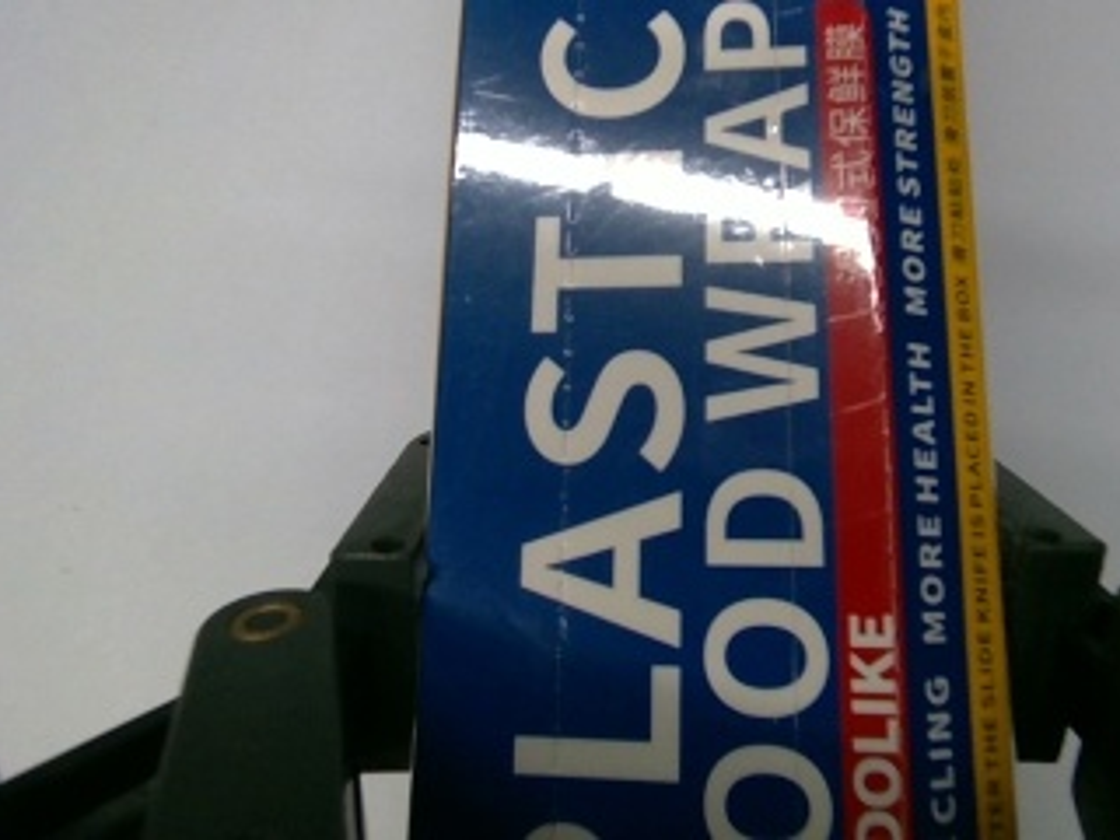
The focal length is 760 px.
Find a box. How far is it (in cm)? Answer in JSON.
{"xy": [680, 348], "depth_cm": 7.4}
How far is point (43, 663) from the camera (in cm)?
16.6
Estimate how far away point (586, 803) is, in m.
0.067
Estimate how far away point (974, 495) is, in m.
0.070
